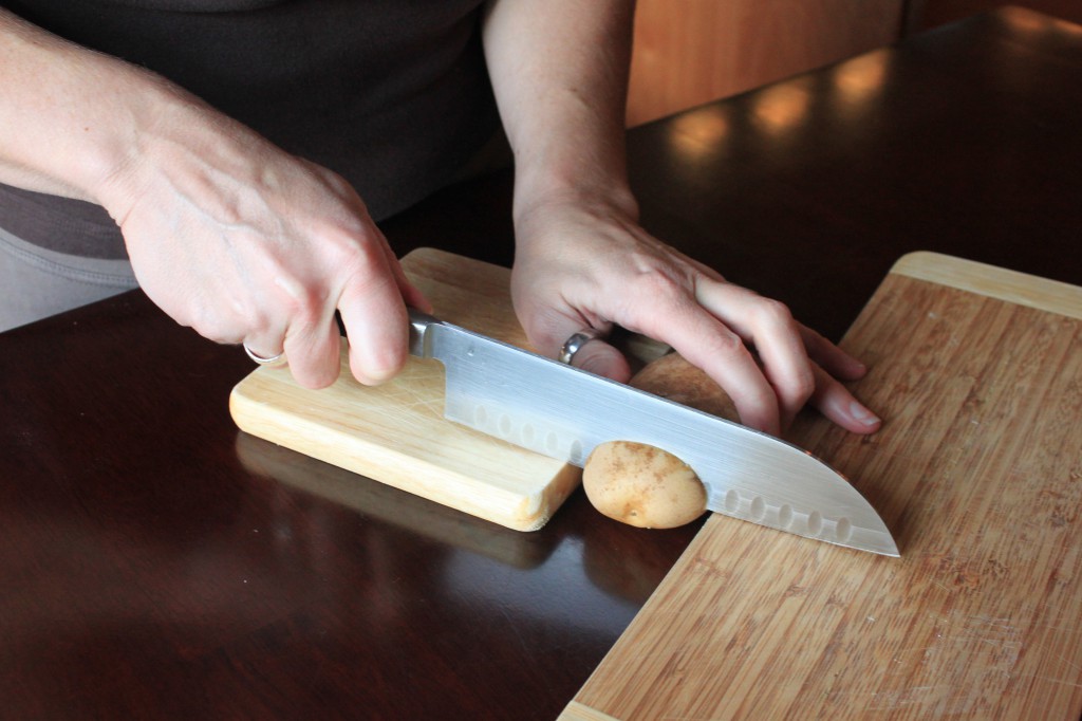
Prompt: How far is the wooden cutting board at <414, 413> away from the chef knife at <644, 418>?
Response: It's about 105 millimetres.

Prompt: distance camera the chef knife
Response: Depth: 571 millimetres.

